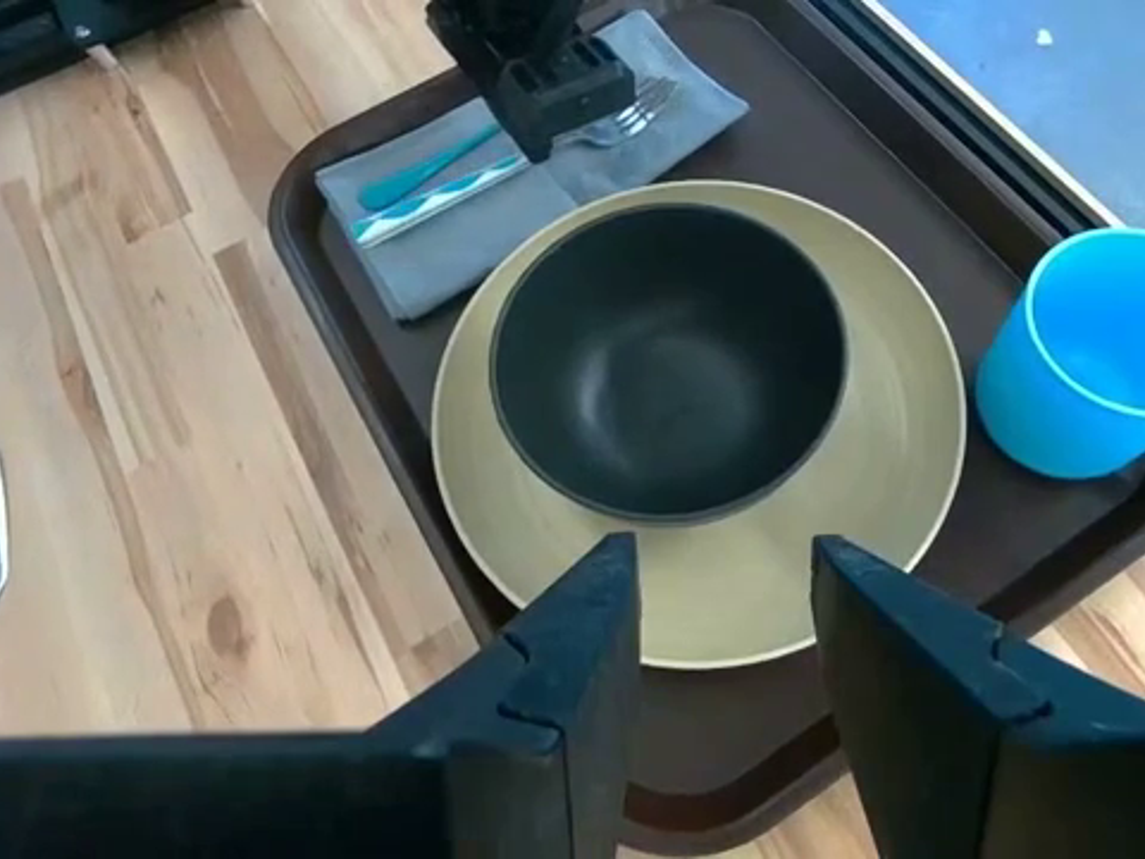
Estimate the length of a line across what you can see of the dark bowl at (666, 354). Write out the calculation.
Actual span ≈ 14.8 cm
Edge pixels: (492, 363), (845, 363)
Span in pixels = 845 − 492 = 353 px
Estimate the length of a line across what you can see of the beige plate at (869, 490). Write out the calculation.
Actual span ≈ 25.0 cm
Edge pixels: (465, 313), (937, 527)
Span in pixels = √((937 − 465)² + (527 − 313)²) = 518 px
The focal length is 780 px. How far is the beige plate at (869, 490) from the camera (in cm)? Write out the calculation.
Depth = focal length × actual span / span in pixels = 780 × 25.0 / 518 = 37.6 cm
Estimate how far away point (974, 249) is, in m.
0.426
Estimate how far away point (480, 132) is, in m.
0.474
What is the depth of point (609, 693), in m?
0.077
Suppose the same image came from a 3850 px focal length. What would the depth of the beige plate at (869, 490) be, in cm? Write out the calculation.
Depth = focal length × actual span / span in pixels = 3850 × 25.0 / 518 = 185.8 cm
